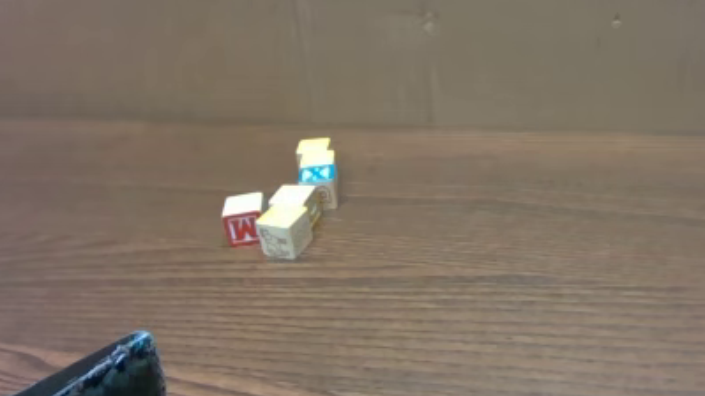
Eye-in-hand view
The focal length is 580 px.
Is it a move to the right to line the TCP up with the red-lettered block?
No.
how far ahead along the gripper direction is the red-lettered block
Approximately 321 millimeters.
